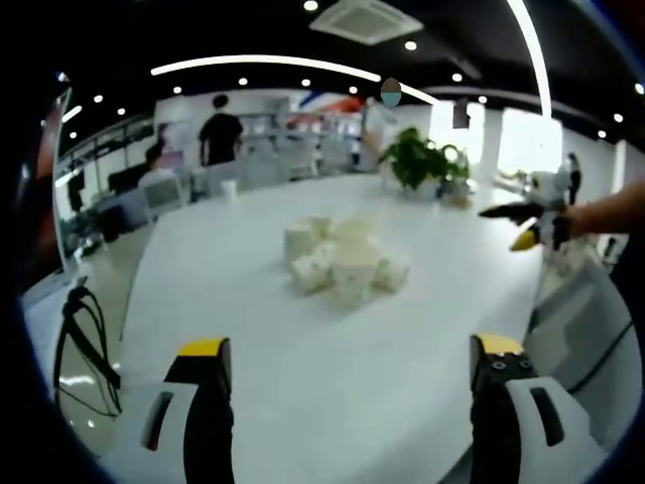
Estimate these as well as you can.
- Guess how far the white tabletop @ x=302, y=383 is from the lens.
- Somewhere near 0.207 meters.
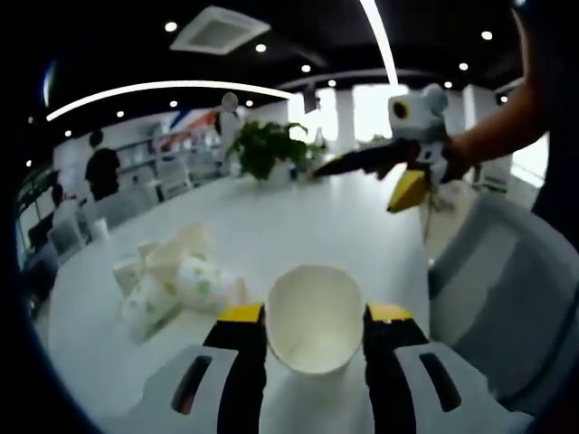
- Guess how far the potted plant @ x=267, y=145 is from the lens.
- Somewhere near 0.685 meters.
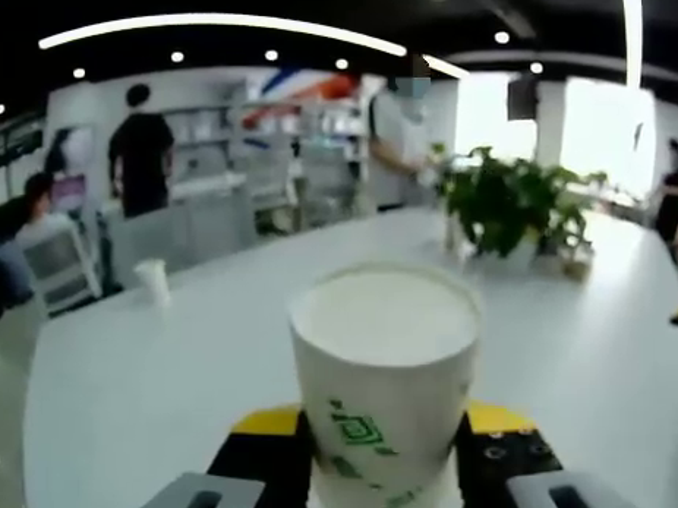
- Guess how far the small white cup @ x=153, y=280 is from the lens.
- Somewhere near 0.602 meters.
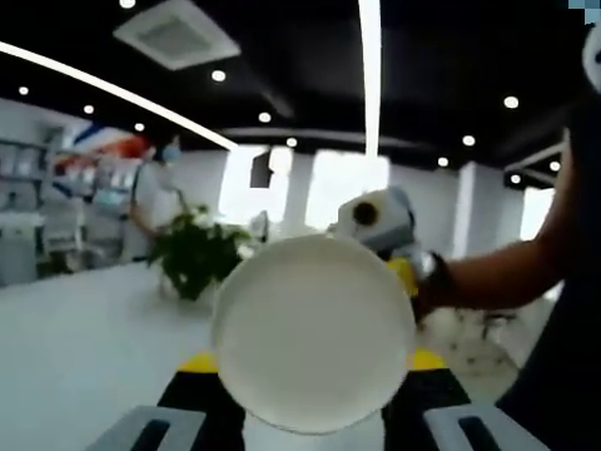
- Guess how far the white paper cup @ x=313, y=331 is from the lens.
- Somewhere near 0.076 meters.
